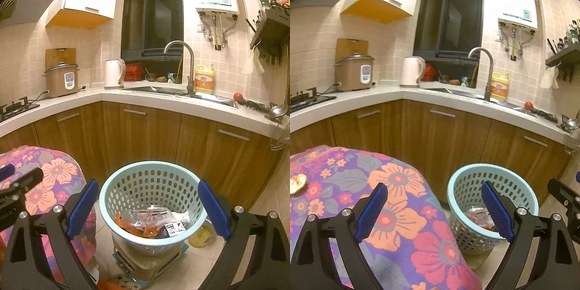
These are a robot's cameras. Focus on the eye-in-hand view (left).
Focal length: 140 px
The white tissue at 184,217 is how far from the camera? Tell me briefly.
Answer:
35.2 cm.
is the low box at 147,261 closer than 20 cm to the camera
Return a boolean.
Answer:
False
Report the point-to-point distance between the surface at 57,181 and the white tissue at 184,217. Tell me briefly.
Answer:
Straight line: 35.2 cm.
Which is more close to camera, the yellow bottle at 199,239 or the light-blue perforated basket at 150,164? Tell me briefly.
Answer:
The light-blue perforated basket, by the look of it.
